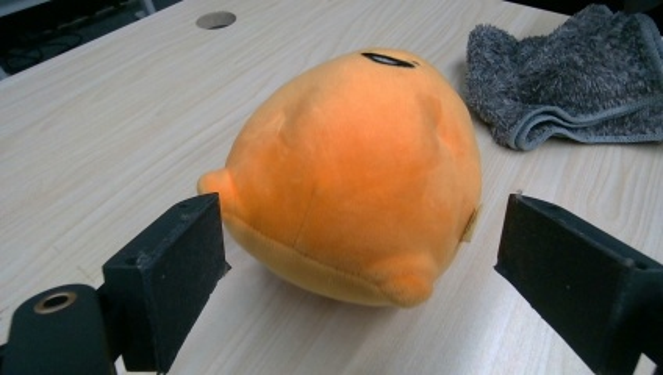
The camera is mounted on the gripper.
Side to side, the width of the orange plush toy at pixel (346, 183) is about eleven centimetres.
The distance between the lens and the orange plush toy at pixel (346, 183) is eleven centimetres.
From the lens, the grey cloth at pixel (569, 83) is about twenty-six centimetres away.
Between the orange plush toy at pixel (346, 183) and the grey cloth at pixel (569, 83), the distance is twenty-four centimetres.
